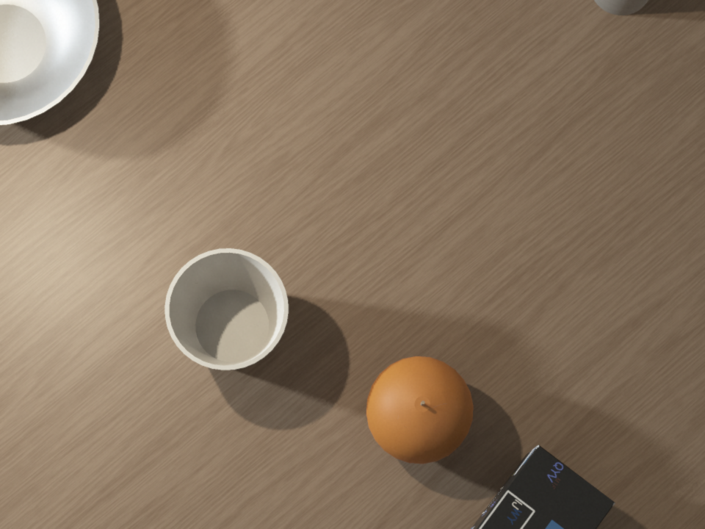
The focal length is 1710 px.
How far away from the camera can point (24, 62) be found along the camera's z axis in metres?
1.303

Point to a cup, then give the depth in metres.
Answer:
(226, 308), 1.267 metres

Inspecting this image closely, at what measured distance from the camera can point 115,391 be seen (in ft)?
4.127

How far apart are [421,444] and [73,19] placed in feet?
1.376

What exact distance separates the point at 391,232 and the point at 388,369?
0.121 metres

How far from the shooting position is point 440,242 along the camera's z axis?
1284 mm

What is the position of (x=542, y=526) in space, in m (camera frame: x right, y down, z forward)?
(0.130, 0.179, 1.166)

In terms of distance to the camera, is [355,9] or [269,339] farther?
[355,9]

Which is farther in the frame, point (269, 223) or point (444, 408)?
point (269, 223)

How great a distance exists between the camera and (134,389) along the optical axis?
125.9cm

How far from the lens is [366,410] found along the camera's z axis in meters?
1.217

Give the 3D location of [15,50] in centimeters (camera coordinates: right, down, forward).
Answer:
(-25.7, -16.4, 130.5)

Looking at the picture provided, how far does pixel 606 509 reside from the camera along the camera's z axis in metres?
1.169

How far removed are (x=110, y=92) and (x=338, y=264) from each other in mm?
220

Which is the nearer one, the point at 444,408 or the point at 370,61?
the point at 444,408

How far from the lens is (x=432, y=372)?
47.23 inches

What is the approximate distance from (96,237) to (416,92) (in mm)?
267

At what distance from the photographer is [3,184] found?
1288mm
